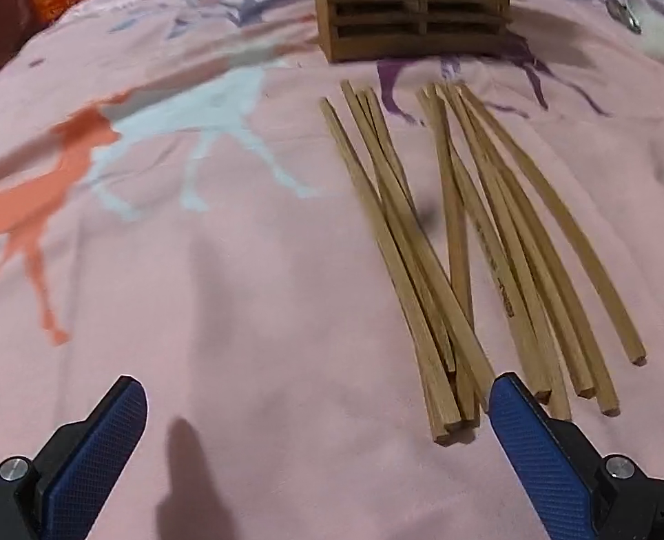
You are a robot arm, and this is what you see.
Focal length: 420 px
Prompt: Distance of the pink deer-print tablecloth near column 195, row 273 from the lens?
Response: approximately 0.168 meters

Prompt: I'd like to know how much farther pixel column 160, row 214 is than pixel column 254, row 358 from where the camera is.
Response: approximately 0.047 meters

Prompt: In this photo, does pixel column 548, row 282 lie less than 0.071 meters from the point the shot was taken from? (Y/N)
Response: N

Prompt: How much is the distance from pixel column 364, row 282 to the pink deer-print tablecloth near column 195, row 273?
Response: approximately 0.069 meters

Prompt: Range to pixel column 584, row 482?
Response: approximately 0.064 meters

